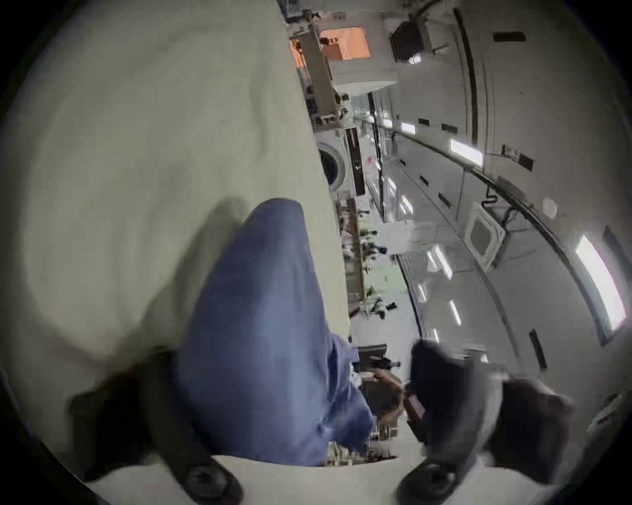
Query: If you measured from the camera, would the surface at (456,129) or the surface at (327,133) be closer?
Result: The surface at (327,133).
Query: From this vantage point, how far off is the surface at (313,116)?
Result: 4.2 feet.
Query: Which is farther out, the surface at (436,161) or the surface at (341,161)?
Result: The surface at (436,161).
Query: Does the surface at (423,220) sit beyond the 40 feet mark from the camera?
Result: No.
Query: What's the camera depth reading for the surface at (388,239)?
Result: 22.5 feet.
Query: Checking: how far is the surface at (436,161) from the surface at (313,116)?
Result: 25.5 feet.
